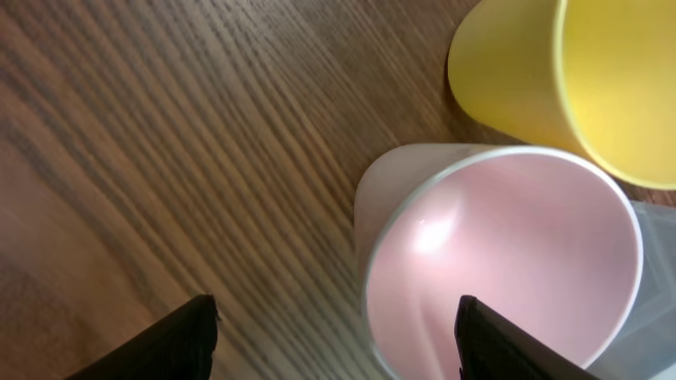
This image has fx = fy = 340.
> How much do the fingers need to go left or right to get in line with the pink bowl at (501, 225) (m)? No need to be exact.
right: 0.07
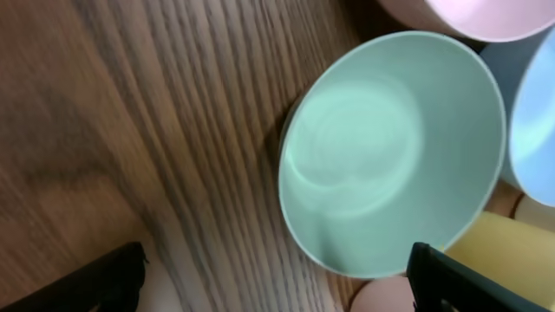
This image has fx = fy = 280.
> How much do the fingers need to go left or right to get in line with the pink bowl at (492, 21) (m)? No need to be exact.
right: 0.11
